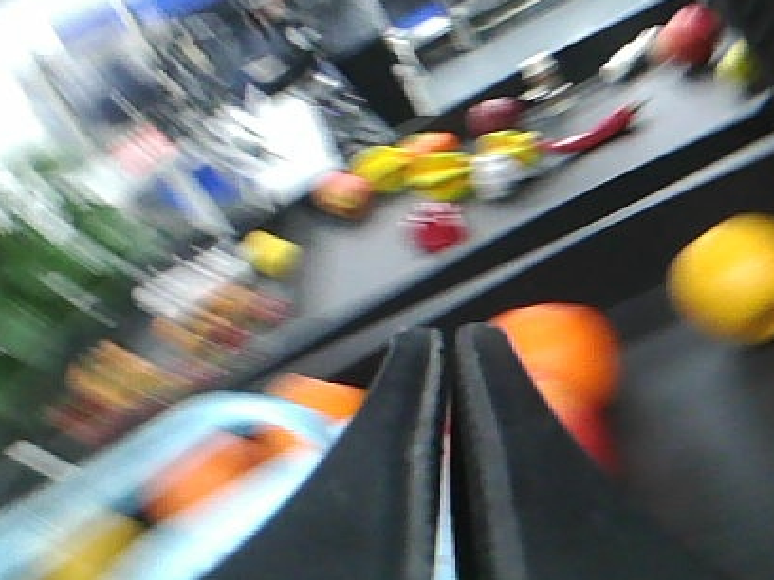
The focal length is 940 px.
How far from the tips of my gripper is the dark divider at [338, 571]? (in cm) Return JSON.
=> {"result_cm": 5}
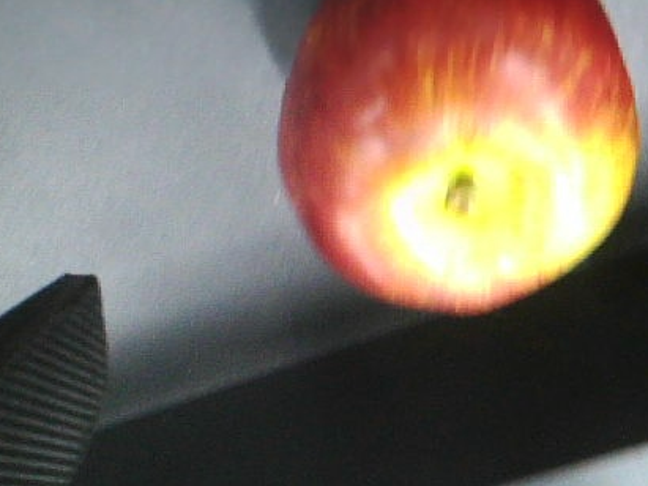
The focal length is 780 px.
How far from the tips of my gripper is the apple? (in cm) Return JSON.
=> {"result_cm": 4}
